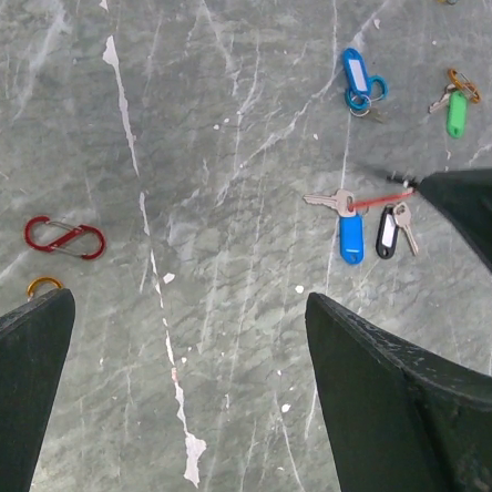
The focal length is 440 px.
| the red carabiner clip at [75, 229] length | 5.2 centimeters |
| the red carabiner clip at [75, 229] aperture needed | 1.8 centimeters |
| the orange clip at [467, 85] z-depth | 44.4 centimeters |
